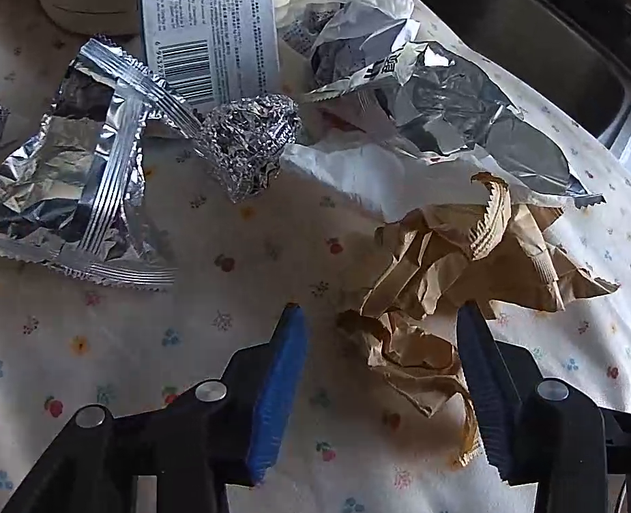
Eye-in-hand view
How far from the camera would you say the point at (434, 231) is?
approx. 13.2 centimeters
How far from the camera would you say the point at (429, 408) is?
approx. 13.1 centimeters
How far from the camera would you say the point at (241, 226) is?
approx. 17.3 centimeters
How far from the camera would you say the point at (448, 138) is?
approx. 14.9 centimeters
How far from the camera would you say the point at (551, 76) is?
approx. 47.9 centimeters
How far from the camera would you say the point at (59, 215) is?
approx. 10.7 centimeters
